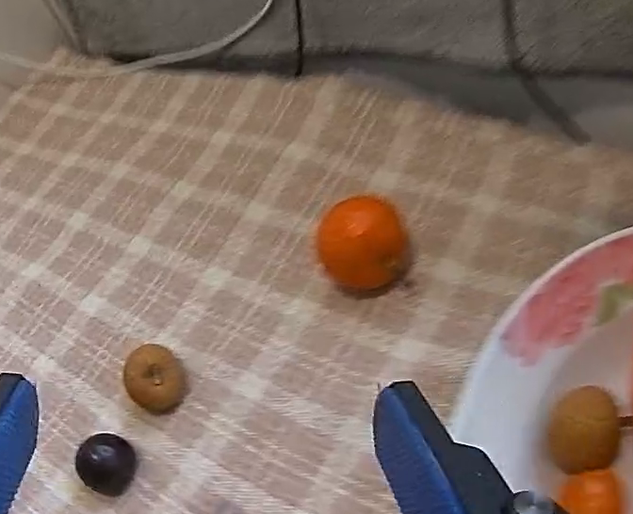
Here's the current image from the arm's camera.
Report the depth difference of the spot at (242, 364) with respect to the spot at (597, 265).
=> around 4.5 cm
What distance is the fruit plate at (565, 302) from the camera at?
=> around 18.7 cm
Give the depth of the spot at (59, 33) relative to the camera.
=> around 41.3 cm
Distance of the spot at (267, 485) from the lens?
=> around 20.3 cm
